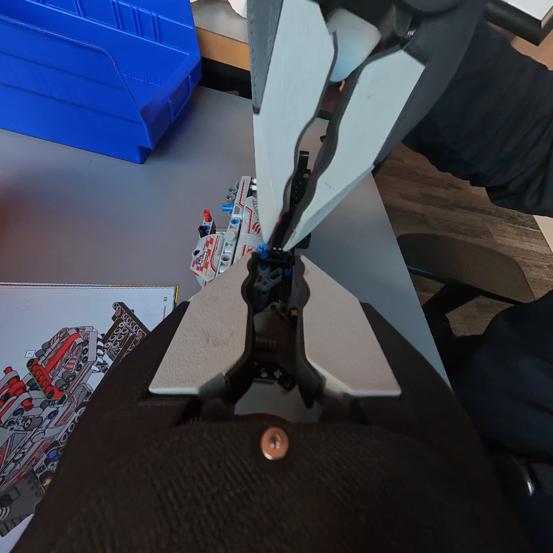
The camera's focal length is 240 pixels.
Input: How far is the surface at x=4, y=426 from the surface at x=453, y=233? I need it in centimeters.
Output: The distance of the surface at x=4, y=426 from the surface at x=453, y=233 is about 201.8 cm.
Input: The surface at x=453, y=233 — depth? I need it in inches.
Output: The distance from the camera to the surface at x=453, y=233 is 62.5 in.
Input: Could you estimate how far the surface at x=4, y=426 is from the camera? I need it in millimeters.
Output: The depth of the surface at x=4, y=426 is 130 mm.
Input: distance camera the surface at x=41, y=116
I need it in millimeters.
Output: The surface at x=41, y=116 is at a depth of 227 mm.
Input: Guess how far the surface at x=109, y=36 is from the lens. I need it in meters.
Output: In this image, the depth of the surface at x=109, y=36 is roughly 0.320 m.
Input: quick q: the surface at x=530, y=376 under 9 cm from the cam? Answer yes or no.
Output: No.
